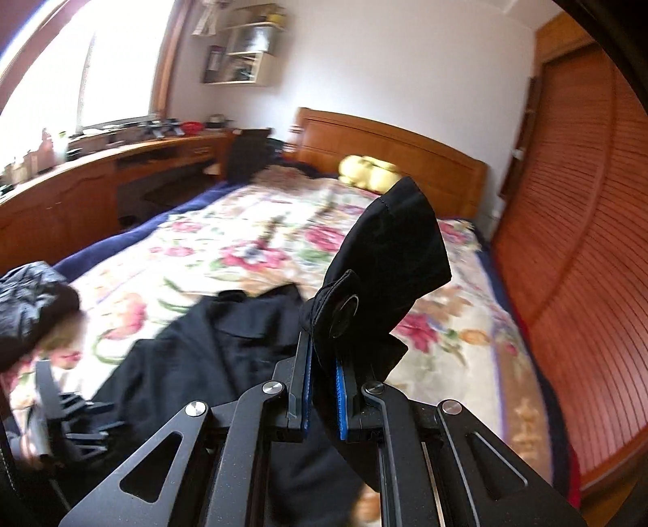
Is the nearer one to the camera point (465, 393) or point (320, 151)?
point (465, 393)

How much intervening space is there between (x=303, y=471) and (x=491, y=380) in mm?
425

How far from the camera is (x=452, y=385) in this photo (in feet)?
1.384

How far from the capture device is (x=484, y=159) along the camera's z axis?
1.401 metres

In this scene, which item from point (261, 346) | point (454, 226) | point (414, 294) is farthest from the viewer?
point (454, 226)

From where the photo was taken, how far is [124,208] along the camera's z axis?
111.5 cm

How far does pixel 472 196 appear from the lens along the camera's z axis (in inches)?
59.62

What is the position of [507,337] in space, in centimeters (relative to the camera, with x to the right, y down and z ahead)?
(50.3, 17.4, 52.6)

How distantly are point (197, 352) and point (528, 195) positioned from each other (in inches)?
49.32

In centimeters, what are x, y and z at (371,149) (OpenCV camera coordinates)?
(36.0, -86.8, 160.9)

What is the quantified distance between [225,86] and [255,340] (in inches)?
89.94

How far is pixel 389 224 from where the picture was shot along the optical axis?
0.100 metres

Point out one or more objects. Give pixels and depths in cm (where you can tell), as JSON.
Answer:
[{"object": "plain white wall", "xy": [385, 73], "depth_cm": 136.6}, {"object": "bright window", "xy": [81, 68]}, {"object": "long wooden desk", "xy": [81, 190]}]

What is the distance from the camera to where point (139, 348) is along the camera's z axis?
329 mm

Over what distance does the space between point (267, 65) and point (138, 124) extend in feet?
3.529

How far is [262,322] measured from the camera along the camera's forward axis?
443mm

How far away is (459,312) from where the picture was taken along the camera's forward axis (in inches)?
23.76

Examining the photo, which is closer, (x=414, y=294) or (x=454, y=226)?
(x=414, y=294)
